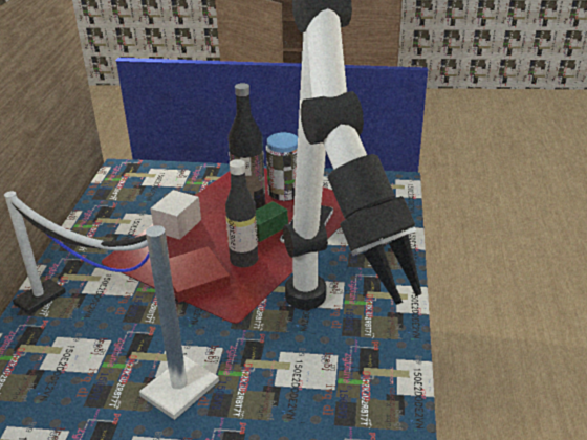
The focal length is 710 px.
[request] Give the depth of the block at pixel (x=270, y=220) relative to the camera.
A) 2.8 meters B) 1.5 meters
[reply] B
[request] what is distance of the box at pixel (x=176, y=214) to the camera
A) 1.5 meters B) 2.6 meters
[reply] A
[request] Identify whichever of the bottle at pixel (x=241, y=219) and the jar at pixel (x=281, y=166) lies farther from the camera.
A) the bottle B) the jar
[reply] B
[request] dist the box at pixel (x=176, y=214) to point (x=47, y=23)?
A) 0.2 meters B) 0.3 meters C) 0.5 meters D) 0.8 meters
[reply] C
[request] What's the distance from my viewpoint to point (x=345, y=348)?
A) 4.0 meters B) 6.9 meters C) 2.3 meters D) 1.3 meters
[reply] D
